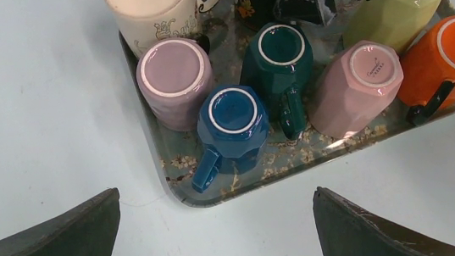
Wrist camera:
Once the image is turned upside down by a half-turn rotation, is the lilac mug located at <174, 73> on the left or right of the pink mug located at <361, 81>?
right
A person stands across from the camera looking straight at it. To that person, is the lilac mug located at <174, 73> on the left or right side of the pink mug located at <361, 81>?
right
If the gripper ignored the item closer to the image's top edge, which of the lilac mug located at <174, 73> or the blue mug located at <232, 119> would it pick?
the blue mug
